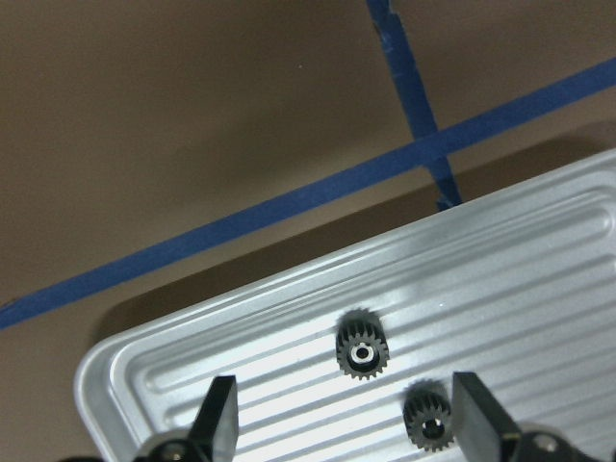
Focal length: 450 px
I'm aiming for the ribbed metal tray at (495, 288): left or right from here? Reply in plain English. Easy: right.
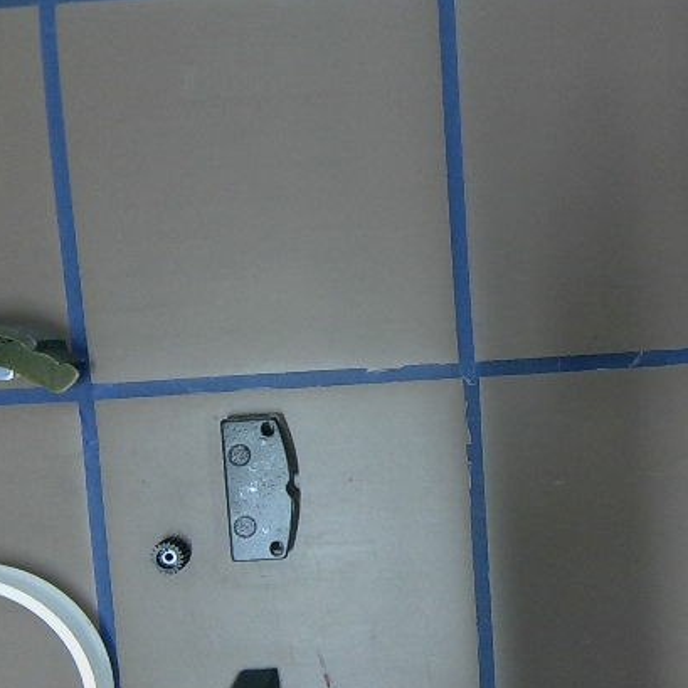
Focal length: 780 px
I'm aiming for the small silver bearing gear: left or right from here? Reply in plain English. Easy: left.
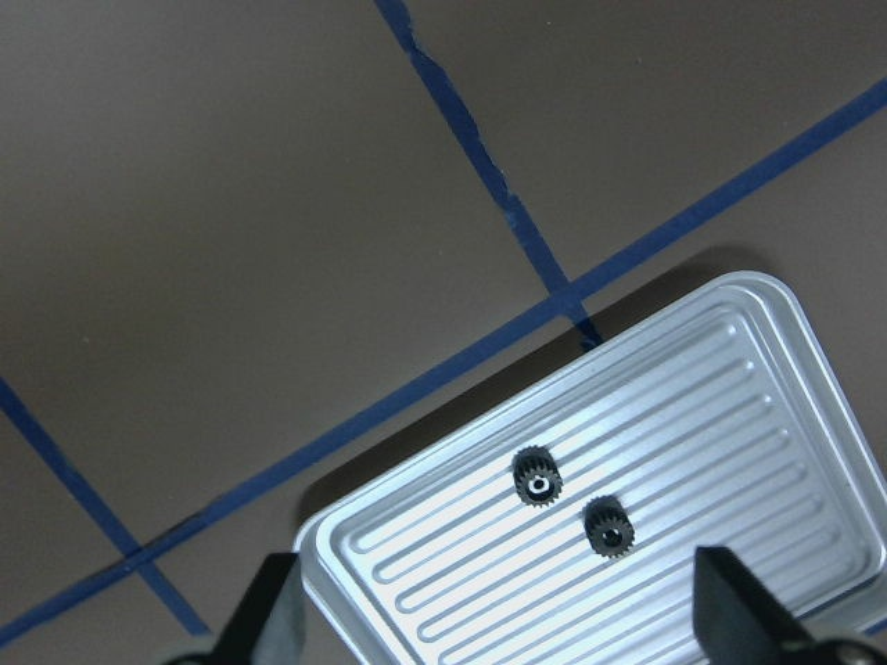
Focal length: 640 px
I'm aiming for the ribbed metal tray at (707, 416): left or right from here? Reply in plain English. Easy: right.
